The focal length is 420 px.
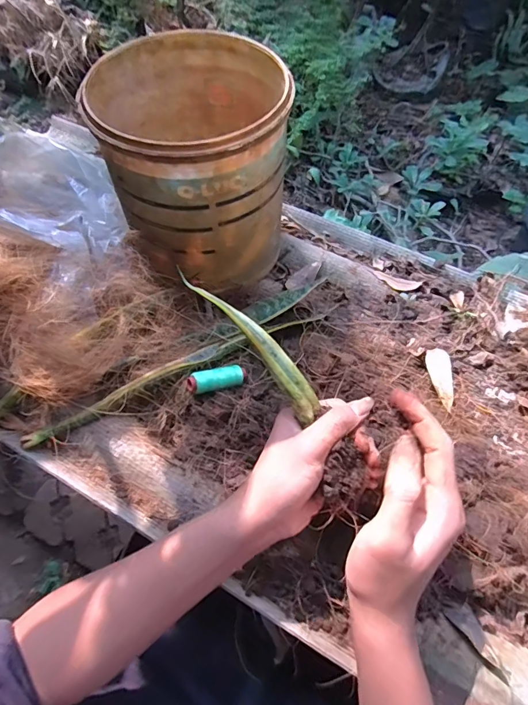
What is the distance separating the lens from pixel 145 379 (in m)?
0.411

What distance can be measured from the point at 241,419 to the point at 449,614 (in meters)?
0.229

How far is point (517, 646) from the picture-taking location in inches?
12.89

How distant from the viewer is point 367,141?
2.076 m

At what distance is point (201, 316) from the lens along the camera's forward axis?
0.447 meters

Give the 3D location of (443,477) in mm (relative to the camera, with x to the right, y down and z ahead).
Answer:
(108, 75, 254)

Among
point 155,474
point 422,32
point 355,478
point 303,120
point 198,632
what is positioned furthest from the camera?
point 422,32

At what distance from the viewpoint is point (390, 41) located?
170.3cm

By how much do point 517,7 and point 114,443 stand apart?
104.47 inches

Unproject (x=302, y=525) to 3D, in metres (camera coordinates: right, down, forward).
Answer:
(0.029, 0.130, 0.316)

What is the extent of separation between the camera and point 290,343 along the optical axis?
0.446 metres

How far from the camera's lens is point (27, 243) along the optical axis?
1.417ft

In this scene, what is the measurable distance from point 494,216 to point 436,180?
0.423 meters

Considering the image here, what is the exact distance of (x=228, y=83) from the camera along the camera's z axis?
451 mm

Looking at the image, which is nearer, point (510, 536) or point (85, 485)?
point (510, 536)

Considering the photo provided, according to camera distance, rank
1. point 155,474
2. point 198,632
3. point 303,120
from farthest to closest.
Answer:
point 303,120 → point 198,632 → point 155,474

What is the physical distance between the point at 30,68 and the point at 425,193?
78.79 inches

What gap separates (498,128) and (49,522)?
220.4 cm

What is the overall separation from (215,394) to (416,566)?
0.755 feet

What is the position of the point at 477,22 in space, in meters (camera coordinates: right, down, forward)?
(1.113, -1.715, 2.192)

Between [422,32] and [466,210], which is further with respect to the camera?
[422,32]

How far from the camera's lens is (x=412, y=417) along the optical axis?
269mm
